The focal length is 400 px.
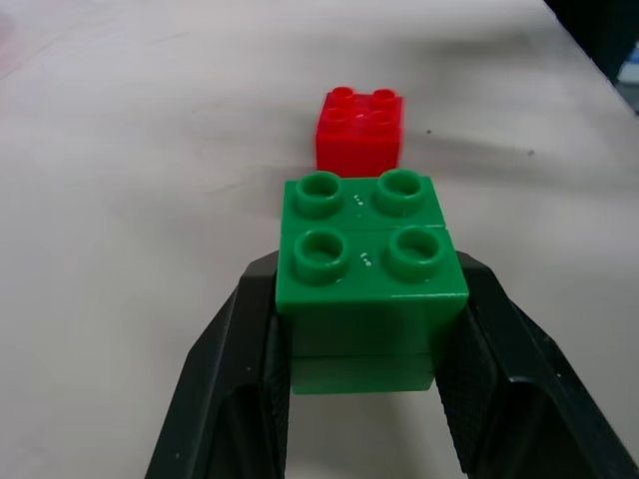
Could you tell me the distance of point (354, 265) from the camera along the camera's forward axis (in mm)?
71

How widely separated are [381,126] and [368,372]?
0.09 metres

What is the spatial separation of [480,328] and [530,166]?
0.466ft

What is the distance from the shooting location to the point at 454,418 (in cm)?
7.3

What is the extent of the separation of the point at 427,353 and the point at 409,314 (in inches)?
0.56

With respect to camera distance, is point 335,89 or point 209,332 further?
point 335,89

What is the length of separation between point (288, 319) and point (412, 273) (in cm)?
2.3

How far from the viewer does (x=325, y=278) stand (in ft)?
0.22

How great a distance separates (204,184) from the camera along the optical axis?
0.582 ft

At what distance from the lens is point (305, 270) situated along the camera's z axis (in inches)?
2.66

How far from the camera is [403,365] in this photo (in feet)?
0.26

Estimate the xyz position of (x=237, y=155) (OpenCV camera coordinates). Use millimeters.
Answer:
(-40, -41, 190)

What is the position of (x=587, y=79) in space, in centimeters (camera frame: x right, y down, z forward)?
(15.9, -9.6, 23.0)

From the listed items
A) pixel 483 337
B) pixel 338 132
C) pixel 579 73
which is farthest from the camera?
pixel 579 73

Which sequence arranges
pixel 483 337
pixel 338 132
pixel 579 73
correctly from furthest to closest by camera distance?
pixel 579 73, pixel 338 132, pixel 483 337

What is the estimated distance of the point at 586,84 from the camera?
22.6 cm

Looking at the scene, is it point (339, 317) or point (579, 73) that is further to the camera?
point (579, 73)

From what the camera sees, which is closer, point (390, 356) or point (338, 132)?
point (390, 356)

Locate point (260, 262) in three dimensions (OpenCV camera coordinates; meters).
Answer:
(-0.013, 0.005, 0.085)

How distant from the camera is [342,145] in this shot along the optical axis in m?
0.14

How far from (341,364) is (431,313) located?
0.02 meters

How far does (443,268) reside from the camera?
0.07 m
